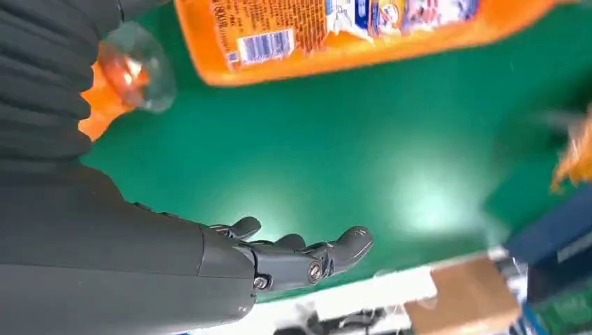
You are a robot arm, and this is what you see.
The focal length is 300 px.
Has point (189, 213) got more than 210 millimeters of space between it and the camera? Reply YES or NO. YES
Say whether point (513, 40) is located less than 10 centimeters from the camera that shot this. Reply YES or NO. NO
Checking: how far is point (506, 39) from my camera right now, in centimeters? 26.9 centimeters
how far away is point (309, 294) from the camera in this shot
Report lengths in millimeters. 670 millimeters
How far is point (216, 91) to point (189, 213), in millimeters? 192 millimeters
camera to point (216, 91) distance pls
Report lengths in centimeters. 26.7 centimeters
